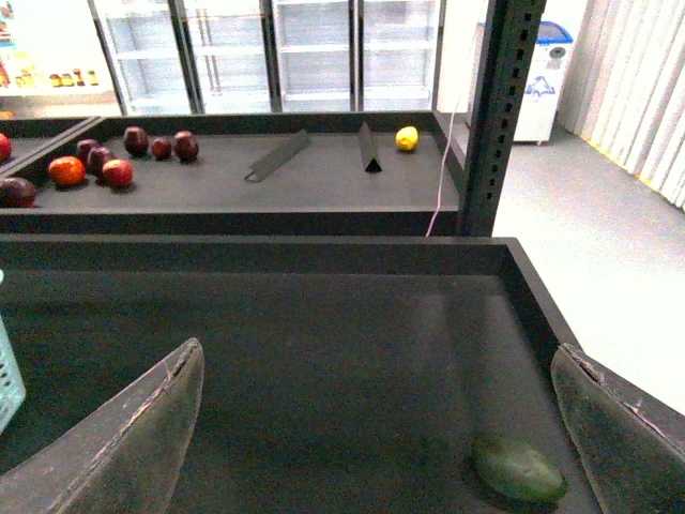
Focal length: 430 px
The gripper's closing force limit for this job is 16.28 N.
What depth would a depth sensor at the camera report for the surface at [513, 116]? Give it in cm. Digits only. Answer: 67.1
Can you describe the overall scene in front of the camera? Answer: The view shows a dark, mostly empty bin or tray surface in the foreground, with a raised grey shelf behind it holding several reddish round items, a yellow item and two dark angled pieces. Empty white shelving stands in the background, with a white and blue container on the pale floor to the right. Two gripper fingers show at the lower left and lower right.
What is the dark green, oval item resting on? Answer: It is resting on the dark surface in the foreground, next to the right gripper finger.
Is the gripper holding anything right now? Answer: No, the gripper's jaws are open and nothing is held between them.
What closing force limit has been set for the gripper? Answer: The gripper's closing force limit is 16.28 N.
